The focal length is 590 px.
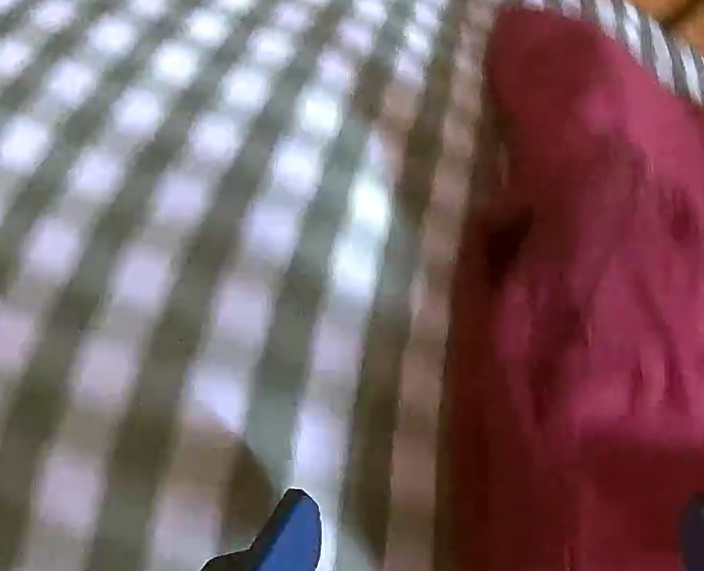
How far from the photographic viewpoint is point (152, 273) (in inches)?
5.97

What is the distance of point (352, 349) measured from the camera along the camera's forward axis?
0.164 metres

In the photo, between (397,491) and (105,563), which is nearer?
(105,563)

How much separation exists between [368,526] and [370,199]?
10.6cm

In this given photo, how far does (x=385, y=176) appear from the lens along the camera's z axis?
0.206m

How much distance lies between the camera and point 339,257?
0.587 feet

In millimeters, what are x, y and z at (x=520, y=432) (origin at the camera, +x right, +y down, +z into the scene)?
(47, 42, 158)

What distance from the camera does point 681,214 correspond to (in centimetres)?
23.4

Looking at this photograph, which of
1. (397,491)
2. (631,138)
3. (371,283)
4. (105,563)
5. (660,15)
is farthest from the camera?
(660,15)

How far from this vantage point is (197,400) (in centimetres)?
13.9

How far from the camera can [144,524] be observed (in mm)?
119

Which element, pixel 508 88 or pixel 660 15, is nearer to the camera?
pixel 508 88

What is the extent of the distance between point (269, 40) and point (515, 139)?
11.3 centimetres

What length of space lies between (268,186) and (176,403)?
0.076 metres

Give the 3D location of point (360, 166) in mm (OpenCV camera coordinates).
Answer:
(2, -41, 203)

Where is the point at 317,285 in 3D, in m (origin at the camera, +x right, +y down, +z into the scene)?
(-0.010, 0.000, 0.170)

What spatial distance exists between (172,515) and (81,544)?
0.023 meters

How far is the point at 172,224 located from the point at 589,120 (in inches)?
7.17

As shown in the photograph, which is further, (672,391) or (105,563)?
(672,391)

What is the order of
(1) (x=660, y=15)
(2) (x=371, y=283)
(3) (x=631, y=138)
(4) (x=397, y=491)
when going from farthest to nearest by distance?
(1) (x=660, y=15) → (3) (x=631, y=138) → (2) (x=371, y=283) → (4) (x=397, y=491)

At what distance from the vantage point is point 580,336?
0.576 feet

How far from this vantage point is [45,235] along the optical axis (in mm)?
145
